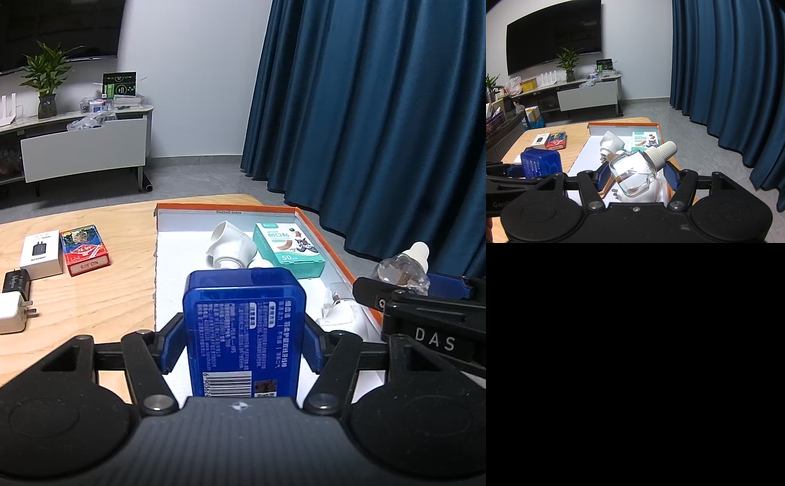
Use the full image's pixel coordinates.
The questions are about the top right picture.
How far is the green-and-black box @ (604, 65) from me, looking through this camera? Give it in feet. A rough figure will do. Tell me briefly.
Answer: Estimated at 5 feet.
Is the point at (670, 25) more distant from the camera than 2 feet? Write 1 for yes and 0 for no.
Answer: 1
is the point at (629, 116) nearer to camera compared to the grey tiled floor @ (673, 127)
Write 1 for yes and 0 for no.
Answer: 0
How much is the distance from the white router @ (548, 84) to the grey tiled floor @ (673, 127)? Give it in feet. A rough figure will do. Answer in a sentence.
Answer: My estimate is 5 feet.
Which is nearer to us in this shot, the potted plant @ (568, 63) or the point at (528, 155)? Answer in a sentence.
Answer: The point at (528, 155) is closer to the camera.
